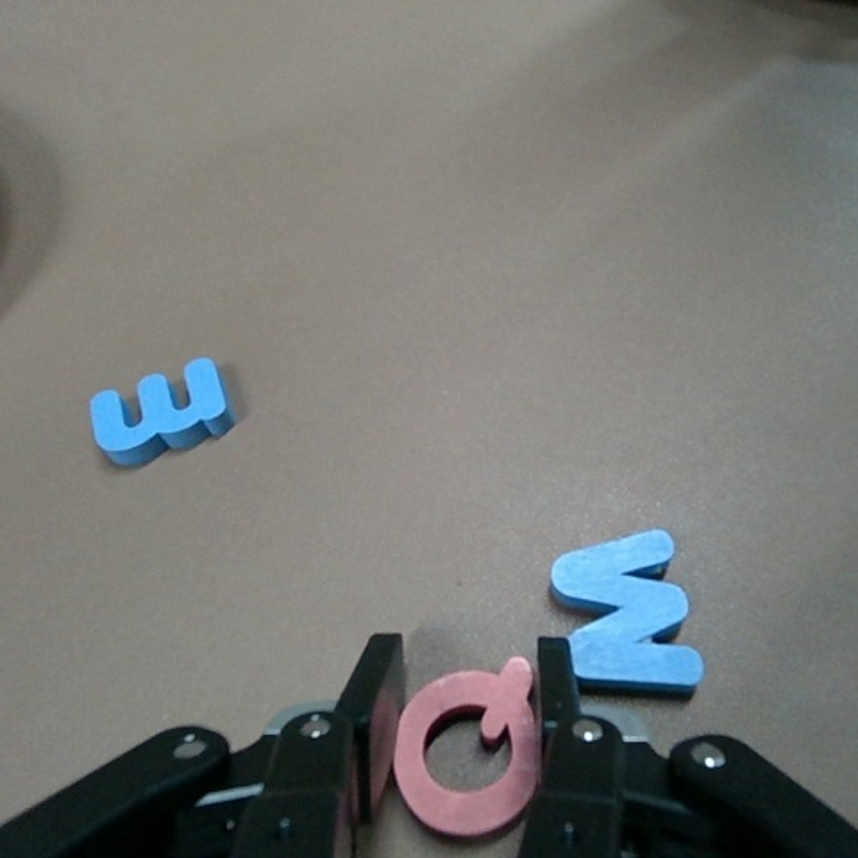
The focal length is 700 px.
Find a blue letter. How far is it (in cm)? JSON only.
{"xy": [599, 580], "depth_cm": 16.7}
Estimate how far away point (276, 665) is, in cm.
16.4
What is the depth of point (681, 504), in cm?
18.6
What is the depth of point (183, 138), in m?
0.279
